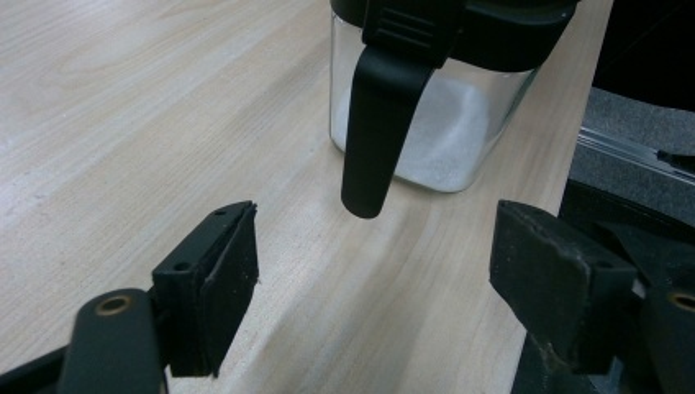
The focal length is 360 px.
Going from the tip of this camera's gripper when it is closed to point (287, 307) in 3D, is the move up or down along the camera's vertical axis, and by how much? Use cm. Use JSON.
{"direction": "down", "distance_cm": 3.2}

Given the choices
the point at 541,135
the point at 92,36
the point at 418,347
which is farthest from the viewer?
the point at 92,36

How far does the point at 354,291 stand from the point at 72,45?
22.1 centimetres

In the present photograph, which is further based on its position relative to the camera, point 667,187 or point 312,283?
point 667,187

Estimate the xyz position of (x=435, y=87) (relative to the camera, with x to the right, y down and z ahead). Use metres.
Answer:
(0.030, -0.037, 0.120)

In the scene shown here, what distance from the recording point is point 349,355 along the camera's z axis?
0.396ft

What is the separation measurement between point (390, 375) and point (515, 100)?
10.4cm

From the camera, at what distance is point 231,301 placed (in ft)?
0.258

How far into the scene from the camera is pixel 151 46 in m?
0.213

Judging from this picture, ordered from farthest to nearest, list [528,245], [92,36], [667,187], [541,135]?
[667,187] > [92,36] > [541,135] > [528,245]

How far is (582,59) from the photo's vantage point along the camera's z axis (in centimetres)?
23.1

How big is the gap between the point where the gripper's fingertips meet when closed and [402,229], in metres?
0.039

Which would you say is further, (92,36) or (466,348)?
(92,36)

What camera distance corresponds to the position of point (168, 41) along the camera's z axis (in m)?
0.217

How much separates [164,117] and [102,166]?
0.038 meters

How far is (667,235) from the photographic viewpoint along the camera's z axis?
1.050 feet

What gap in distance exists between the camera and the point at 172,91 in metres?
0.191

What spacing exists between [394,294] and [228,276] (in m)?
0.074

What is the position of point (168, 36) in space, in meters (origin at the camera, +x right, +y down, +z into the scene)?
(-0.112, -0.100, 0.220)

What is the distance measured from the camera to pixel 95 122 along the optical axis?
175mm

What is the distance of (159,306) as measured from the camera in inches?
2.56

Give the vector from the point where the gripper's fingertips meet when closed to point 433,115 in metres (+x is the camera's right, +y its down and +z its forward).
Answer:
(0.021, -0.037, 0.015)

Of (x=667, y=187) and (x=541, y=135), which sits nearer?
(x=541, y=135)

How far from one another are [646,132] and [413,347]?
3.848ft

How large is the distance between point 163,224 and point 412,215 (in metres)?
0.104

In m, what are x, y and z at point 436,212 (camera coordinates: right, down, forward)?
(0.039, 0.007, 0.156)

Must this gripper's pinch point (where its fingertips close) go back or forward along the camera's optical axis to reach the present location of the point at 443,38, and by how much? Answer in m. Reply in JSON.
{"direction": "back", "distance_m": 0.023}
